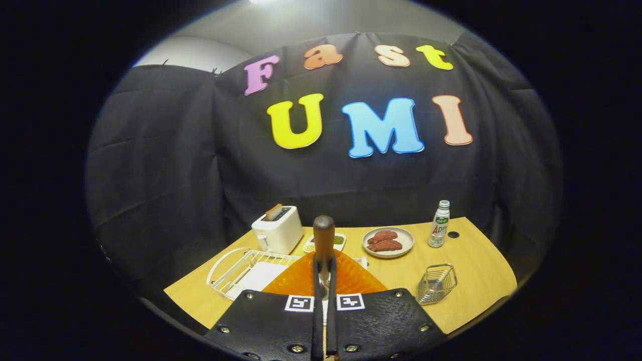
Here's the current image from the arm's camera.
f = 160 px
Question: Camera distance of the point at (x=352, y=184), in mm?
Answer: Close to 799 millimetres.

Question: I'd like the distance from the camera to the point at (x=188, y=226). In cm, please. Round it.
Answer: The depth is 69 centimetres.

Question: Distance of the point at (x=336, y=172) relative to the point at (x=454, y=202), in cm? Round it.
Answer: They're about 66 centimetres apart.

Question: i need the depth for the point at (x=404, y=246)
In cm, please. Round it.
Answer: Estimated at 53 centimetres.

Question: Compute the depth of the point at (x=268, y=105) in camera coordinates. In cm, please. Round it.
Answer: I'd estimate 82 centimetres.

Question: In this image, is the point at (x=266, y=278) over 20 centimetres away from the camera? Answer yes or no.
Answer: yes

